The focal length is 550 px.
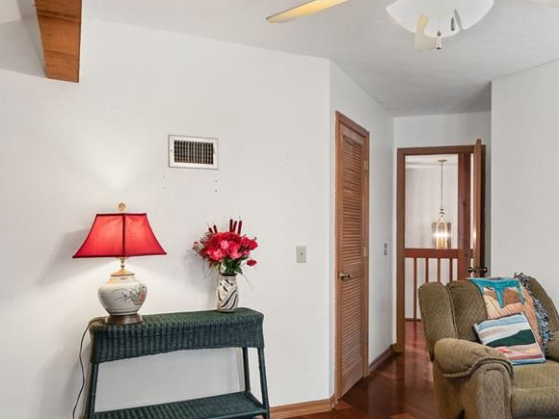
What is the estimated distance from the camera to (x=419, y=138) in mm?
5358

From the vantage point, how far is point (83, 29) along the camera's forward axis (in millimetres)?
3216

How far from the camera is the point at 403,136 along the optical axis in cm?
541

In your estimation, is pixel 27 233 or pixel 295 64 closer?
pixel 27 233

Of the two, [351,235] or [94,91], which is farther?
[351,235]

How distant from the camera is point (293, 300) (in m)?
3.55

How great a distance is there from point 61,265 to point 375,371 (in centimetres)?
278

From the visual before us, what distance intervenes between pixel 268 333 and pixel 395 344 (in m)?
2.35

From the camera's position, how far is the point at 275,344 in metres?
3.49

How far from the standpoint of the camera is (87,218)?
3.14 metres

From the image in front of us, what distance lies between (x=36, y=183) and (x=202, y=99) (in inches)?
40.2

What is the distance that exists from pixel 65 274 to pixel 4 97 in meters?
0.96

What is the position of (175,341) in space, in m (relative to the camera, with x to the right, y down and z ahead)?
(-0.53, 0.69, 2.92)

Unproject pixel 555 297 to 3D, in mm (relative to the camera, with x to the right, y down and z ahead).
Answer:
(1842, 583, 3422)

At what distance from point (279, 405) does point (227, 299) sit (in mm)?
856

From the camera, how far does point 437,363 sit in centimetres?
300

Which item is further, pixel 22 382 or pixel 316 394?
pixel 316 394

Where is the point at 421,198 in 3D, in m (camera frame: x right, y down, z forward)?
(1.99, -0.15, 7.47)

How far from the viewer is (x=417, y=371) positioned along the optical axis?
4655 millimetres

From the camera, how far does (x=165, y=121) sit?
3.32 metres

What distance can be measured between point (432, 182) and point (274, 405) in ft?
15.9
